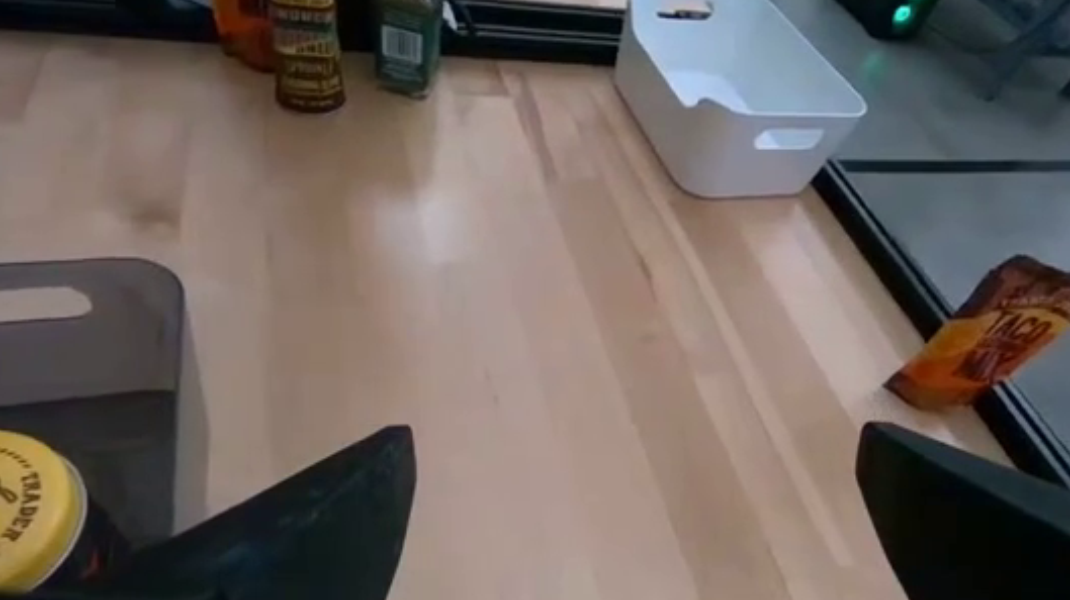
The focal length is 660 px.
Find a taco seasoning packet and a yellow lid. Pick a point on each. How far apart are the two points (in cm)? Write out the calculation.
Taco seasoning packet: at (1034, 300), depth ~ 35.4 cm
Yellow lid: at (5, 500), depth ~ 16.9 cm
Offset in the image plane ~ 40.8 cm
Depth offset = 35.4 - 16.9 = 18.5 cm
Distance = sqrt(offset in the image plane**2 + depth offset**2) = sqrt(40.8**2 + 18.5**2) = 44.8 cm
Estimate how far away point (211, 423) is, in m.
0.315
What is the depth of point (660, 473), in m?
0.352
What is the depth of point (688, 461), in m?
0.361
